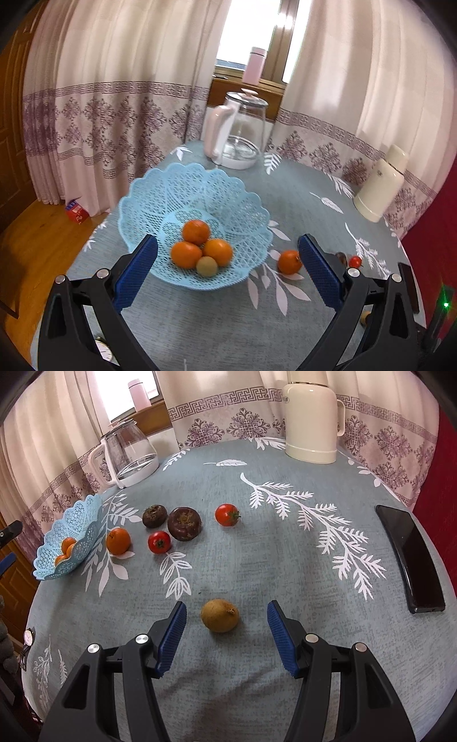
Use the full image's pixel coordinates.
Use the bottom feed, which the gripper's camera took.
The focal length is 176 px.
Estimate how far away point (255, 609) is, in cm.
14.2
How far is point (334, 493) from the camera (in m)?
0.221
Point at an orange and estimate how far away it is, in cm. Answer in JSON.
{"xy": [118, 541], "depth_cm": 21.2}
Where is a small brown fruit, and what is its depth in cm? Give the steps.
Location: (220, 615)
Edges: (206, 602), (233, 629)
Apparent span = √((233 − 206)² + (629 − 602)²) = 38 px
Physical span ≈ 2.9 cm
Distance = focal length × physical span / apparent span = 176 × 2.9 / 38 = 13.4 cm
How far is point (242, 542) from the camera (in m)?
0.191
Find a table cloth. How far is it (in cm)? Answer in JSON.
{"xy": [257, 556], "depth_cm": 17.5}
